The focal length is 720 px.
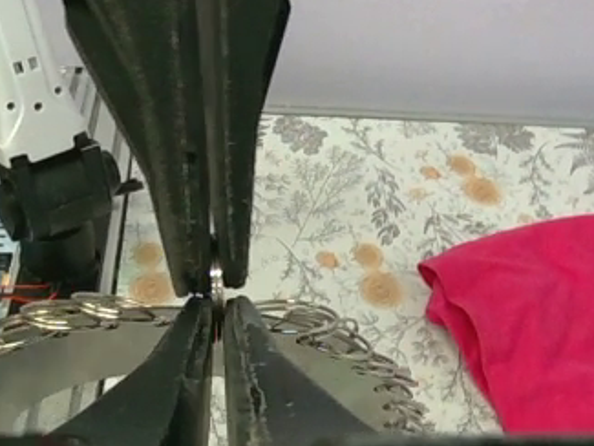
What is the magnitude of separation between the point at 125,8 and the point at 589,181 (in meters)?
0.748

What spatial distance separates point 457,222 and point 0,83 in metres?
0.448

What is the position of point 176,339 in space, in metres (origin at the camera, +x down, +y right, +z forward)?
(0.019, -0.020, 0.114)

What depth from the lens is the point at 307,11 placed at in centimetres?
79.5

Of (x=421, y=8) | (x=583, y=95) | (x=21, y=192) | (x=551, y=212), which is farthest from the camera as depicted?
(x=583, y=95)

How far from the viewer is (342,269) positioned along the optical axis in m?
0.655

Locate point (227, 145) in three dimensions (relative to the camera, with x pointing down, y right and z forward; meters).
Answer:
(-0.014, -0.013, 0.129)

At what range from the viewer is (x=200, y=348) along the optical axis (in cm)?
11.2

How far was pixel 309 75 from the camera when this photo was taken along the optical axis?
2.807ft

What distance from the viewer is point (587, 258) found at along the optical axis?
677 mm

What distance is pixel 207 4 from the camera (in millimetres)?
121

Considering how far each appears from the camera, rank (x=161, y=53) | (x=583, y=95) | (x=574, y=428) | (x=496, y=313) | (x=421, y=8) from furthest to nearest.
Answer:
1. (x=583, y=95)
2. (x=421, y=8)
3. (x=496, y=313)
4. (x=574, y=428)
5. (x=161, y=53)

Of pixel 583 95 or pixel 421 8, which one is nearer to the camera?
pixel 421 8

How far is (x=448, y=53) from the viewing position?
0.847 m

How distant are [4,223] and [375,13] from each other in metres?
0.477

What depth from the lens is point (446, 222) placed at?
0.716 m

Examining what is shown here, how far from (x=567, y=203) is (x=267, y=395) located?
721mm

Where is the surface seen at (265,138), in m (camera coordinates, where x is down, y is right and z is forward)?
(-0.092, -0.035, 0.772)

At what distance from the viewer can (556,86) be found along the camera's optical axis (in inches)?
35.20

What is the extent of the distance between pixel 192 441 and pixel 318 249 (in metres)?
0.596

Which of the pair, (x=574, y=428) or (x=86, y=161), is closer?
(x=86, y=161)

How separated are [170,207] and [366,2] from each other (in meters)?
0.709

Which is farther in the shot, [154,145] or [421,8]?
[421,8]
